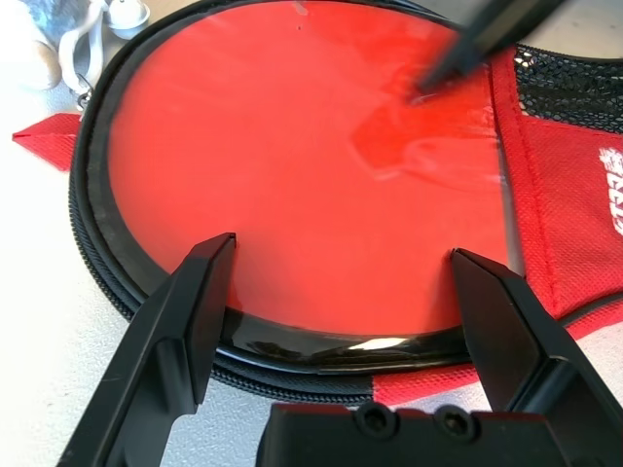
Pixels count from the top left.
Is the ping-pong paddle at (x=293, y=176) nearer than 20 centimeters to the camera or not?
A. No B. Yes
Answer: B
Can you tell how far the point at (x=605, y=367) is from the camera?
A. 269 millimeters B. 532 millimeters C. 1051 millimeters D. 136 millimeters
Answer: D
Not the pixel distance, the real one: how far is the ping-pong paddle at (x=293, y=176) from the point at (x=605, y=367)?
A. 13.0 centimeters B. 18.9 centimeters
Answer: A
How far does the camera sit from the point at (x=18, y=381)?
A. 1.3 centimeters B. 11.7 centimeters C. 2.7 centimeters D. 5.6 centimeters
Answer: B
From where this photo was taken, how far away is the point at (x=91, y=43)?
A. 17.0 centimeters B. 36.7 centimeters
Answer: A
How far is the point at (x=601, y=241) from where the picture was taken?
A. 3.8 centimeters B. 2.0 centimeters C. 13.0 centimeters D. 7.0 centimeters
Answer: C
